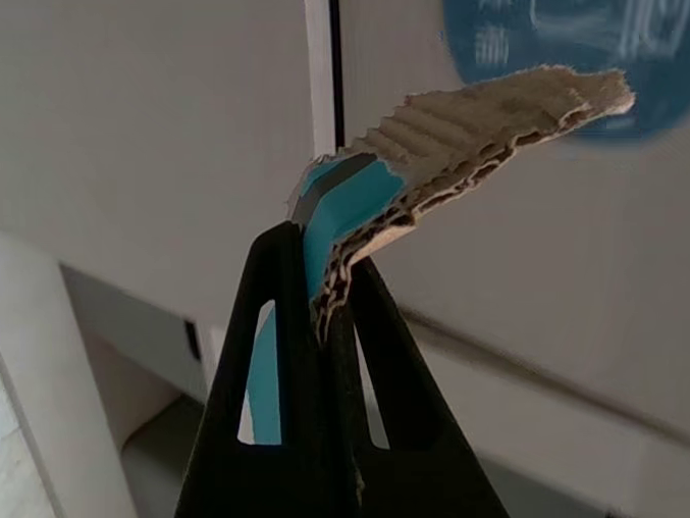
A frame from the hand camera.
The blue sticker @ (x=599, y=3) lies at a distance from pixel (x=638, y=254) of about 83 millimeters.
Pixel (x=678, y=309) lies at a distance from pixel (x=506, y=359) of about 79 millimeters.
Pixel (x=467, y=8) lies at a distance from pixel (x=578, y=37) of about 38 millimeters.
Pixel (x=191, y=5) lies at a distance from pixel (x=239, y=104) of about 47 millimeters.
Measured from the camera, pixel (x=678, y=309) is 238 millimeters away.
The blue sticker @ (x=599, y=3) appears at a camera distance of 205 millimeters.
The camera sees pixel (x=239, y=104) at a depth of 301 millimeters.
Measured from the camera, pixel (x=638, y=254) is 238 millimeters away.
